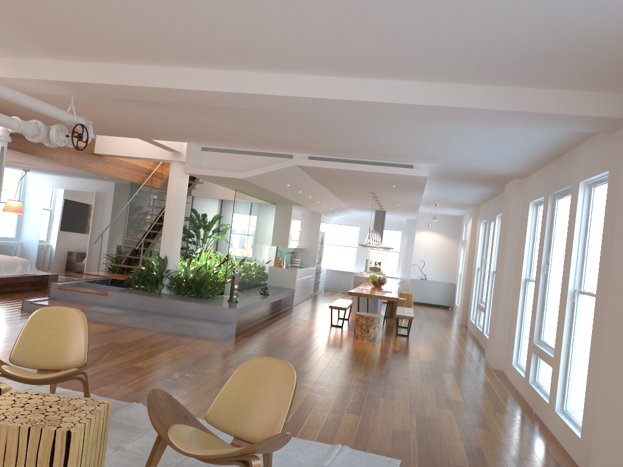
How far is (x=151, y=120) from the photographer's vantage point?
6.34 meters

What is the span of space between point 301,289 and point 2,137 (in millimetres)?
8792

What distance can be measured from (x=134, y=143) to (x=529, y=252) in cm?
642

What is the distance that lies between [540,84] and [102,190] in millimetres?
11036

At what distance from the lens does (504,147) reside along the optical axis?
562 centimetres

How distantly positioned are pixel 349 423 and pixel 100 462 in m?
2.28

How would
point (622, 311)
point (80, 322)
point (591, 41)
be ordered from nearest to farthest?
point (591, 41) < point (622, 311) < point (80, 322)

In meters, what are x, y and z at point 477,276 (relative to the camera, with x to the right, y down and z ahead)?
(3.59, 0.94, 11.63)

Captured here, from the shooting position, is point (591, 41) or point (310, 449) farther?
point (310, 449)

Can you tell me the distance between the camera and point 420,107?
414cm

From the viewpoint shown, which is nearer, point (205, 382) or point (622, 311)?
point (622, 311)

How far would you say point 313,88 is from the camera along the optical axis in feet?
13.8

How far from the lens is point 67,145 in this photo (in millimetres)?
5524

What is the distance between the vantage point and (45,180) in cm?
1298

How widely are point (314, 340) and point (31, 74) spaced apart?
5.28 metres

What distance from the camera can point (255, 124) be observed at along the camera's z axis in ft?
19.3

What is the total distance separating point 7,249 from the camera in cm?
1247

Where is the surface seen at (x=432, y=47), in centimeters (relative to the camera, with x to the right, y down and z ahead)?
(75, -116, 336)

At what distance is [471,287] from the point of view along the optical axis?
12.0 meters

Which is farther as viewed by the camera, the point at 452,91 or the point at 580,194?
the point at 580,194

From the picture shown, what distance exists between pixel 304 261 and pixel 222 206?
288 centimetres

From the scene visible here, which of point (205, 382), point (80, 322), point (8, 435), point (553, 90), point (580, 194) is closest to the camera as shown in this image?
point (8, 435)

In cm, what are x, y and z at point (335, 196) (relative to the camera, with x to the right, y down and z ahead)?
(52, -80, 1173)
